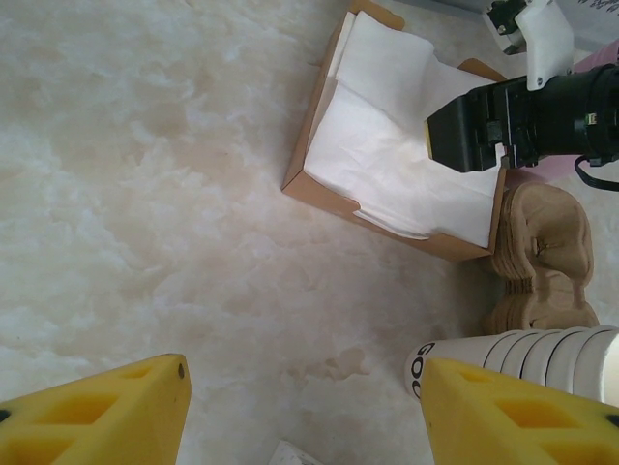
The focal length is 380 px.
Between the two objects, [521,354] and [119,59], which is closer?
[521,354]

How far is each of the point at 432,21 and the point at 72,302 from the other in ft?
1.69

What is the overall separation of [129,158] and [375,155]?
0.728 feet

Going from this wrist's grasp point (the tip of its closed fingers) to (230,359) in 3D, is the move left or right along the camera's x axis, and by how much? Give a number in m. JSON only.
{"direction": "left", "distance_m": 0.062}

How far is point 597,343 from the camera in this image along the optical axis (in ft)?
0.69

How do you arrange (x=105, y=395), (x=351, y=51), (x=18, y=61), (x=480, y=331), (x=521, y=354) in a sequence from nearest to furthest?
(x=105, y=395) < (x=521, y=354) < (x=18, y=61) < (x=351, y=51) < (x=480, y=331)

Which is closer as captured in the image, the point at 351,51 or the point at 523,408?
the point at 523,408

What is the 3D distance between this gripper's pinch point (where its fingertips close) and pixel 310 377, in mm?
261

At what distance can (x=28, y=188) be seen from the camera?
29.7cm

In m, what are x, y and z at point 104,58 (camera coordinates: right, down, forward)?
(-0.178, -0.159, 0.338)

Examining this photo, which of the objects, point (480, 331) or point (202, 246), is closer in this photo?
point (202, 246)

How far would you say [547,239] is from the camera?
41.0 cm

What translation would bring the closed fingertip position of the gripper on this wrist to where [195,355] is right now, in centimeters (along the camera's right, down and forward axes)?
(-8.9, 6.3, 21.7)

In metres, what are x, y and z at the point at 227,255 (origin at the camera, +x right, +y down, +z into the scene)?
(-0.066, 0.017, 0.337)

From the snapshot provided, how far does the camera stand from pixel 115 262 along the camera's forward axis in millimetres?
306

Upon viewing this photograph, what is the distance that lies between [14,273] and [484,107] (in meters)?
0.37

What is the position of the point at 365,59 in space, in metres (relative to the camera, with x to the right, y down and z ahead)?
(0.063, -0.177, 0.381)

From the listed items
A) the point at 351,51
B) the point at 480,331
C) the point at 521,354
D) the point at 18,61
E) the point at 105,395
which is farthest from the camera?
the point at 480,331

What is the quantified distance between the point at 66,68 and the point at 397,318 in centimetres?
37.9

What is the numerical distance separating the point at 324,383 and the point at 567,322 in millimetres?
245

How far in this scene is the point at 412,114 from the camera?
0.39m

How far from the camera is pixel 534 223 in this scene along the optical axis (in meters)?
0.41

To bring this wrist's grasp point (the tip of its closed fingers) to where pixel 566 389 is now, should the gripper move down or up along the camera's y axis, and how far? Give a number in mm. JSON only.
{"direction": "down", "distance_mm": 51}

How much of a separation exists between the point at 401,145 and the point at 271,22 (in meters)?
0.19

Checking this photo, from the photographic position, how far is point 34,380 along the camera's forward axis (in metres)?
0.27

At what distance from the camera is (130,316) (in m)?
0.30

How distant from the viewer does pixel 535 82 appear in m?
0.27
